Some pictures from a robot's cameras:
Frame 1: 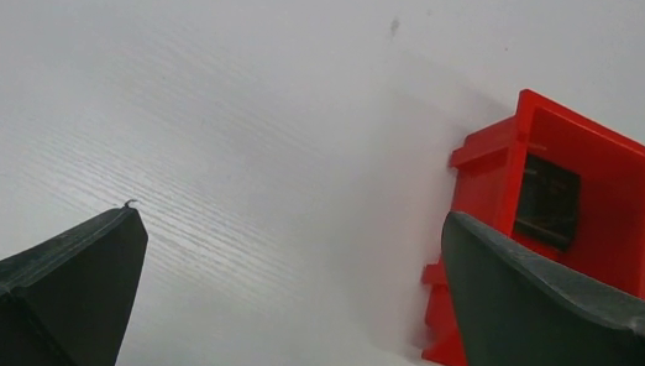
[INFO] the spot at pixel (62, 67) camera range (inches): 13
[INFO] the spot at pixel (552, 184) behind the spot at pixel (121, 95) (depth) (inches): 3
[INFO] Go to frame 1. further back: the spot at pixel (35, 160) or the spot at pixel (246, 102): spot at pixel (246, 102)
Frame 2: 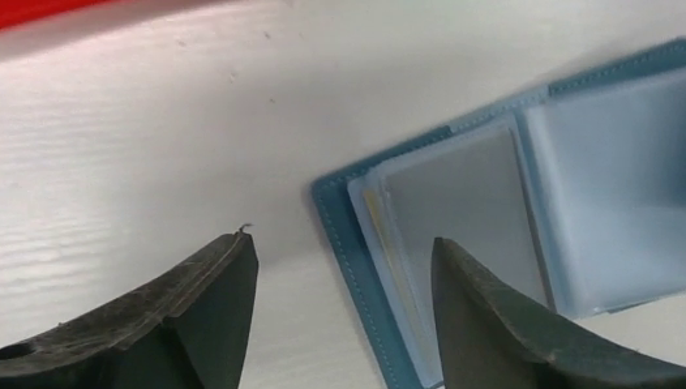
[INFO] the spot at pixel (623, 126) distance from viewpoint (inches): 9
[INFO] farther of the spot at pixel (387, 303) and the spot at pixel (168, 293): spot at pixel (387, 303)
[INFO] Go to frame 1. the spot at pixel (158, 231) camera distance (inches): 13
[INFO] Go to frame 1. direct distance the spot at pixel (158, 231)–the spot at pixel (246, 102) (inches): 4
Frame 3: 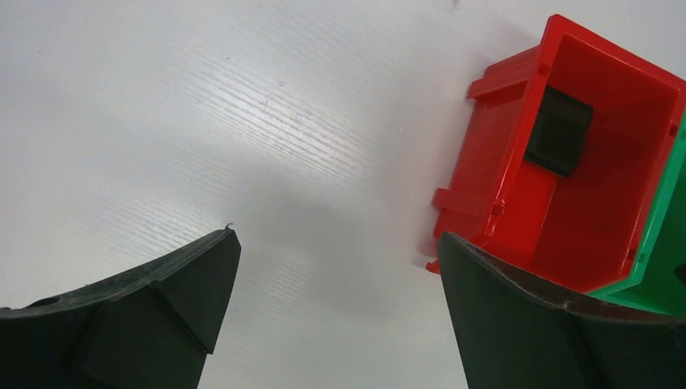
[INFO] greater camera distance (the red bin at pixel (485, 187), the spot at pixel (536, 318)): red bin at pixel (485, 187)
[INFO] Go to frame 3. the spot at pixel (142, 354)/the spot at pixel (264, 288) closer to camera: spot at pixel (142, 354)
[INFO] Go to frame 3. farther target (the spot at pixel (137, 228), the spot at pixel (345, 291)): spot at pixel (345, 291)
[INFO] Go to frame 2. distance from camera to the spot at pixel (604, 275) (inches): 9
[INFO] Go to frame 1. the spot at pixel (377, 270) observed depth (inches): 15
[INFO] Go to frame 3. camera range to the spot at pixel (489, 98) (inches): 10
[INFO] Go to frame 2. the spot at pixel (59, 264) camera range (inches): 8
